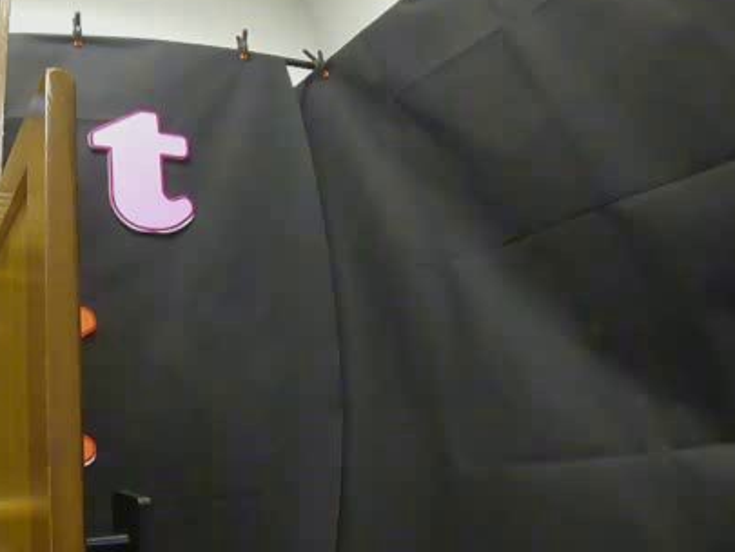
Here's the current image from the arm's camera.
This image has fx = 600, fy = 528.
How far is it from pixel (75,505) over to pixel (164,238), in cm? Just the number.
101.7
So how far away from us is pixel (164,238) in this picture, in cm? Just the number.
111.0
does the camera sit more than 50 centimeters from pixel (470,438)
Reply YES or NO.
YES
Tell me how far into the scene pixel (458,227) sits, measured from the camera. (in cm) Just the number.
105.7
